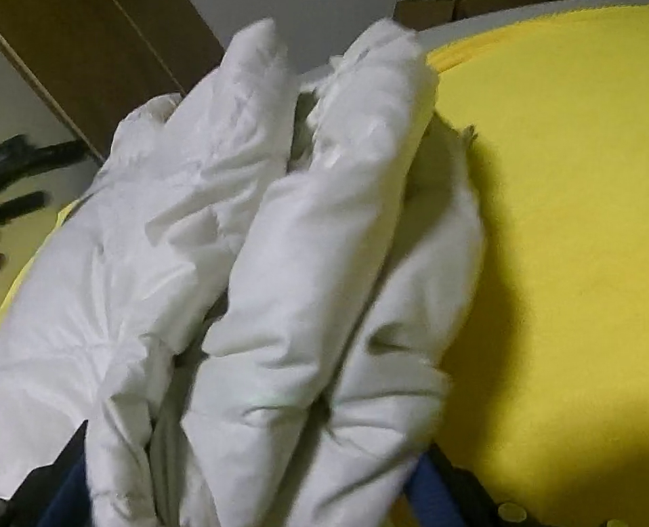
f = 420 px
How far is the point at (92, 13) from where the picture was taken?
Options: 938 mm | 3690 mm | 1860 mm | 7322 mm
938 mm

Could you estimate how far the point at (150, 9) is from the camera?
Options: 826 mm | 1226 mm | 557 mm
1226 mm

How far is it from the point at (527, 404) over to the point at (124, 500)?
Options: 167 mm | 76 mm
167 mm

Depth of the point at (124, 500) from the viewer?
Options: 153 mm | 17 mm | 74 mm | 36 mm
74 mm

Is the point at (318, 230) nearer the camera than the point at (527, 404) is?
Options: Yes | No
Yes

